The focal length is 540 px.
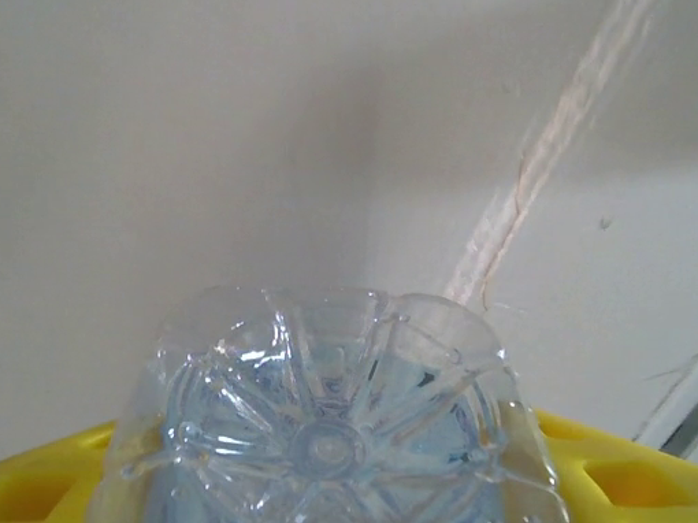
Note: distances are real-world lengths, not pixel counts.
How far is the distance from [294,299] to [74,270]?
69mm

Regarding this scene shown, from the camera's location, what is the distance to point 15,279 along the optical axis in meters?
0.16

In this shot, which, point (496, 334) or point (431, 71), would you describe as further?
point (496, 334)

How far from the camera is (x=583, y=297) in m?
0.17

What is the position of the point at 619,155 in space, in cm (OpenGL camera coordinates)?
(7.7, 3.0, -15.7)

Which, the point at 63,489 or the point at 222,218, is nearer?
the point at 63,489

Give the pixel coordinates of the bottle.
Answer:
(326,440)

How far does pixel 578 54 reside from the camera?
0.15 metres

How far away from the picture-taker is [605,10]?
14.4cm

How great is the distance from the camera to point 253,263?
16.3 centimetres

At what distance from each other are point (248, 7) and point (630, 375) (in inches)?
6.41

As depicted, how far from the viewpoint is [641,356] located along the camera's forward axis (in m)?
0.18

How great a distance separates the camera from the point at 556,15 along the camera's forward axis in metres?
0.14

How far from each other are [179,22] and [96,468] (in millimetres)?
117

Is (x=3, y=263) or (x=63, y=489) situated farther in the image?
(x=3, y=263)

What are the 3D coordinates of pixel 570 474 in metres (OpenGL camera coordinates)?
(0.028, -0.027, -0.070)

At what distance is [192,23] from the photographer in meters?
0.14

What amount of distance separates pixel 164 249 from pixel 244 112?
4.8 centimetres
